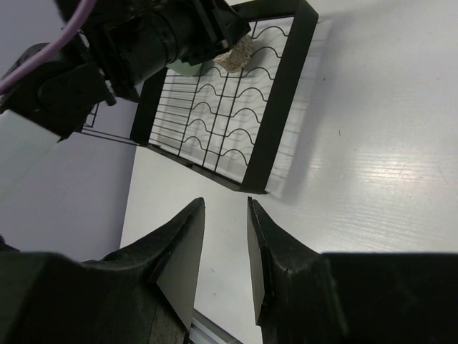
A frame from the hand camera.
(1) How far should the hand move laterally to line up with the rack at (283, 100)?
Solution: right by 72 mm
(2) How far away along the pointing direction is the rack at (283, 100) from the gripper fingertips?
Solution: approximately 251 mm
